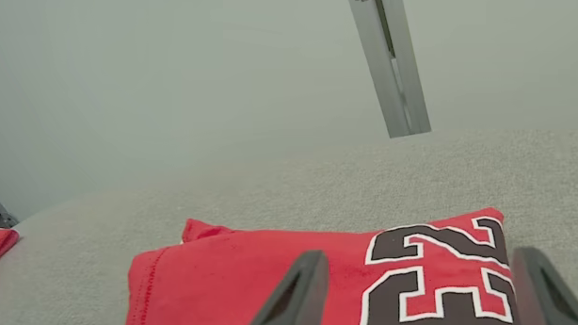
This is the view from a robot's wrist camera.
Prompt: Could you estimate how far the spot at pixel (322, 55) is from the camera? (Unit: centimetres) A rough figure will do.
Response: 81 cm.

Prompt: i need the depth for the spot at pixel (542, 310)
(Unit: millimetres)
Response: 79 mm.

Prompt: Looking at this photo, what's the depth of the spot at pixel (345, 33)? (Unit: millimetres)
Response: 780 mm.

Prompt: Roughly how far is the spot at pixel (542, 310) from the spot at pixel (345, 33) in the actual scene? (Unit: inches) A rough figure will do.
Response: 29 in.

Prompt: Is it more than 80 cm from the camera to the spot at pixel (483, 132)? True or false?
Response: False.

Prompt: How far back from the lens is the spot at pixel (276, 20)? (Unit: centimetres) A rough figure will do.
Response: 82 cm.

